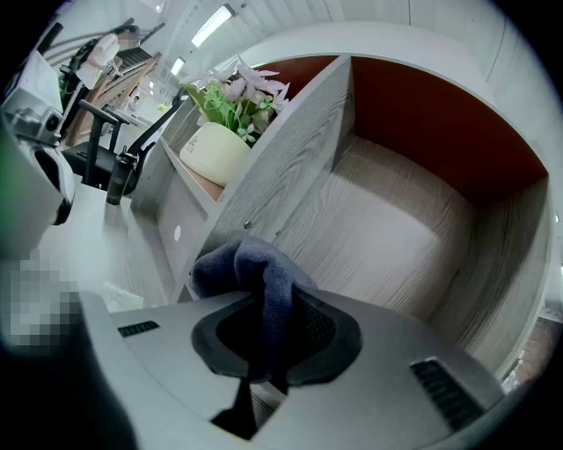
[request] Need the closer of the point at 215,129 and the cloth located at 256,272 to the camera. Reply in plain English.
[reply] The cloth located at 256,272 is the nearer one.
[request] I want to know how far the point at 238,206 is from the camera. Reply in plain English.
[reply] Roughly 10.0 cm from the viewpoint.
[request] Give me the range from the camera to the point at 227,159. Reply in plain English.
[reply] That's 17.1 cm.
